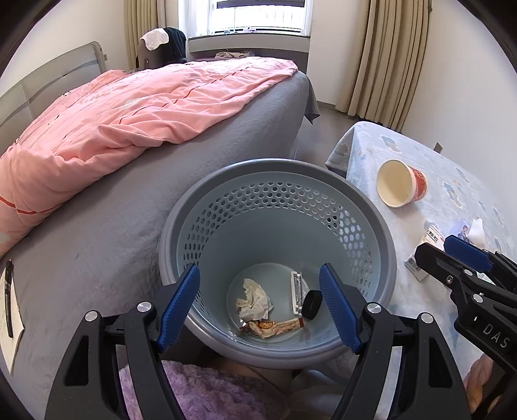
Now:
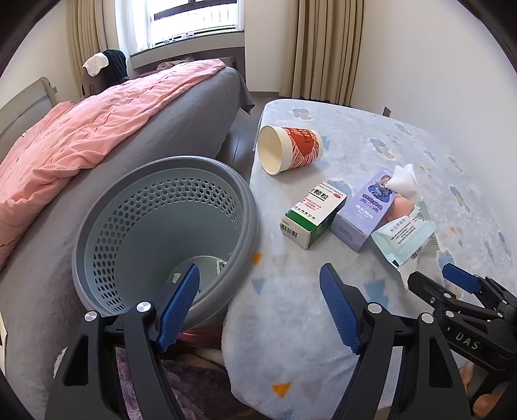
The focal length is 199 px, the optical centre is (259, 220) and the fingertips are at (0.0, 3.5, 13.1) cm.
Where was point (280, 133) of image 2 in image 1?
[411, 173]
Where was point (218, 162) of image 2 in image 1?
[346, 181]
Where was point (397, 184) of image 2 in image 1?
[474, 236]
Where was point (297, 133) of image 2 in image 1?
[417, 174]
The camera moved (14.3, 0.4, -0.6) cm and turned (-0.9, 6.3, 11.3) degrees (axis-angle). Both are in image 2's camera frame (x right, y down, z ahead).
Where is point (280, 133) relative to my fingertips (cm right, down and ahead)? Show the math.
Match in image 1: (411, 173)
Lens distortion: too large to triangulate
Estimated depth ≈ 23.7 cm
Right of the camera ≈ 2.7 cm
Down from the camera ≈ -11.1 cm
From the fingertips = (right, down, depth) − fingertips = (2.7, -11.1, 23.7) − (0.0, 3.5, 13.1) = (2.7, -14.6, 10.6) cm
If I closed now, would that point be between the fingertips? no
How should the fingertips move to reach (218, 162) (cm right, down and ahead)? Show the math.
Match in image 1: (346, 181)
Lens distortion: too large to triangulate
Estimated depth ≈ 27.4 cm
Right of the camera ≈ -5.8 cm
Down from the camera ≈ -8.3 cm
From the fingertips = (right, down, depth) − fingertips = (-5.8, -8.3, 27.4) − (0.0, 3.5, 13.1) = (-5.8, -11.8, 14.3) cm
If I closed now, would that point be between the fingertips? no
